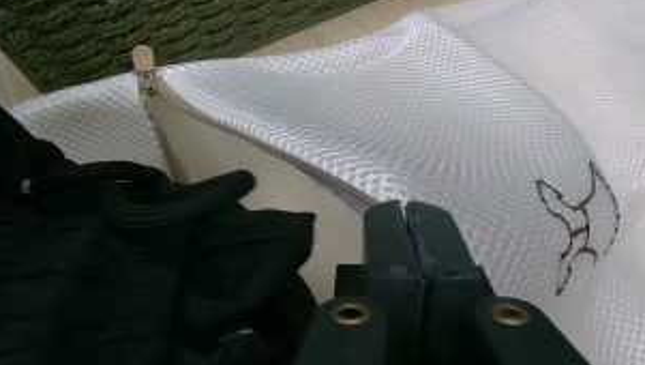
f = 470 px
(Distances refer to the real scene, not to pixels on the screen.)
The distance of pixel (498, 348) from pixel (159, 48) is about 29.7 centimetres.
Relative to the camera, pixel (611, 323) sits at a depth of 22.7 centimetres.
Pixel (528, 44) lies at roughly 32.9 centimetres from the camera.
Looking at pixel (97, 3) and pixel (498, 348), what sits nearer the lens is pixel (498, 348).
The distance from the camera to pixel (140, 129) is 22.1 centimetres.
The range from the camera to pixel (159, 48) is 30.8 centimetres.
